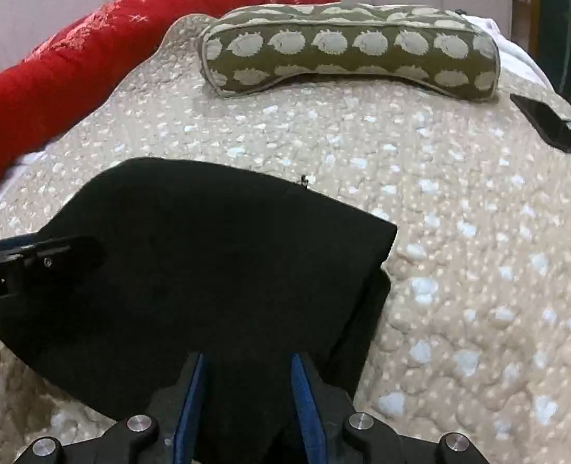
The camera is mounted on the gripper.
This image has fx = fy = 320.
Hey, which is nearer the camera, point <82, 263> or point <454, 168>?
point <82, 263>
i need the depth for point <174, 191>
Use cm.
17.6
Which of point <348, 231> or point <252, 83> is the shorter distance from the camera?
point <348, 231>
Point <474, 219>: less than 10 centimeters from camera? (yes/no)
no
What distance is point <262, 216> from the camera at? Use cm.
16.1
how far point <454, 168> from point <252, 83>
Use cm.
27.9
